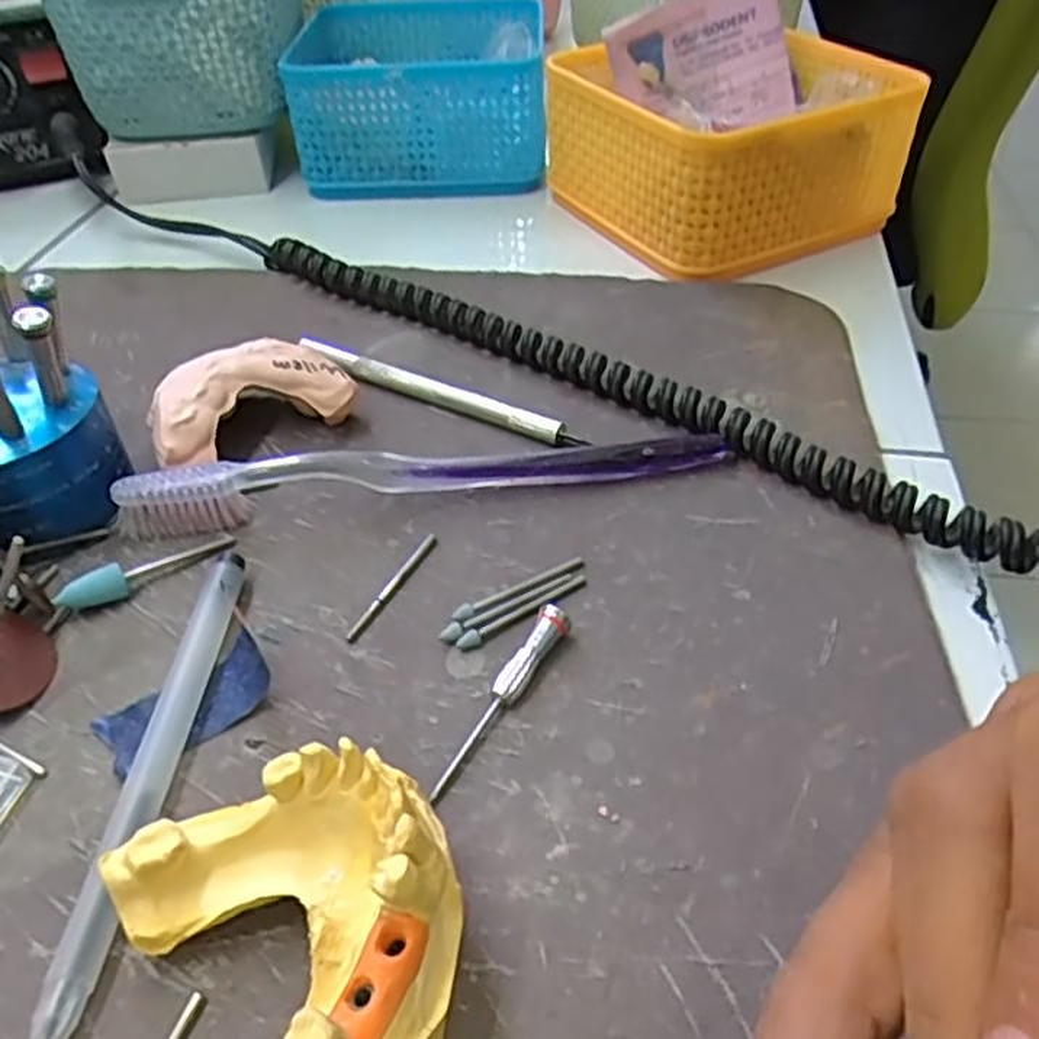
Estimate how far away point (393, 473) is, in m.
0.27
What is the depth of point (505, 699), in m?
0.21
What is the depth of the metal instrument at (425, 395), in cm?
31.5
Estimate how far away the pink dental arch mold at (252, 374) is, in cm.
29.6
